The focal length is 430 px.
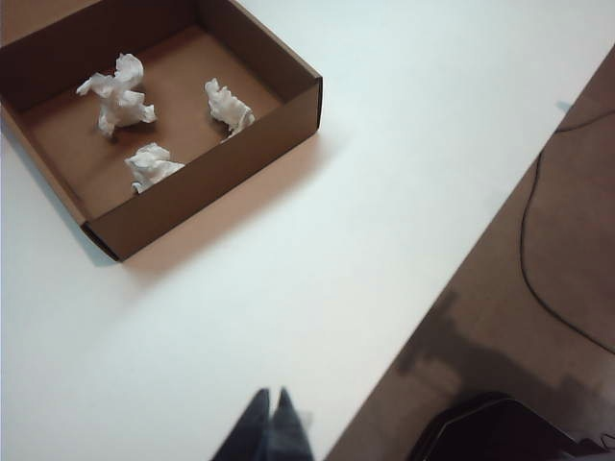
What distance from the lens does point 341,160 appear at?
381mm

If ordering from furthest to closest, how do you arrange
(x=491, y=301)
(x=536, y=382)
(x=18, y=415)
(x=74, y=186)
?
(x=491, y=301)
(x=536, y=382)
(x=74, y=186)
(x=18, y=415)

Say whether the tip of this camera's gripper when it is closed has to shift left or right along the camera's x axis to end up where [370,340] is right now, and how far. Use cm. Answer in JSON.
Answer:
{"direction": "right", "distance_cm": 4.9}

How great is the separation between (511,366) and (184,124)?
95.3 cm

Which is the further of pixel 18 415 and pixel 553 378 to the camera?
pixel 553 378

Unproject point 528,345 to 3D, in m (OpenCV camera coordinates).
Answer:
(0.511, 0.273, 1.051)

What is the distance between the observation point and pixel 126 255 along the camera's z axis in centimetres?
33.1

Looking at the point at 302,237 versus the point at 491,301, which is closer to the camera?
the point at 302,237

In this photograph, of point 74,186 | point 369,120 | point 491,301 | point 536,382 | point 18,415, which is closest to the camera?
point 18,415

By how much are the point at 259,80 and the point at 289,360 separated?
0.260m

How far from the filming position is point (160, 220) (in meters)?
0.328

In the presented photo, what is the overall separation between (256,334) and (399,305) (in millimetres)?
108

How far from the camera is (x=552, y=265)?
3.747 ft

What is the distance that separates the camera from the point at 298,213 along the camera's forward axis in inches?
14.08

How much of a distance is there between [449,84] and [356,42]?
10.3 centimetres

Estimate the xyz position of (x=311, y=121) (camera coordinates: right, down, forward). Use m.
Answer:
(-0.003, -0.094, 0.373)

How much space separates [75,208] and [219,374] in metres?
0.145

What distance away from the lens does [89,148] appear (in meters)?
0.375

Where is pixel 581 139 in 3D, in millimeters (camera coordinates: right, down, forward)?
(802, -277, 1321)

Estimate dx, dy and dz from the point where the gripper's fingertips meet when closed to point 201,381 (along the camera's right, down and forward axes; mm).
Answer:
(-69, 65, 204)

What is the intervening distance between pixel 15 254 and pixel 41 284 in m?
0.036

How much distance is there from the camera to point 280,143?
1.195ft

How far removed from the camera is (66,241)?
0.340m

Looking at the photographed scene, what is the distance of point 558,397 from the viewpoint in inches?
39.44

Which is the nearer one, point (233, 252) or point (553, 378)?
point (233, 252)

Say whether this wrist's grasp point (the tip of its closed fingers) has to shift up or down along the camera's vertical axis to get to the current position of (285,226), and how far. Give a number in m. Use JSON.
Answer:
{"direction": "up", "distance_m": 0.042}

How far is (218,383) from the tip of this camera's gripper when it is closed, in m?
0.221
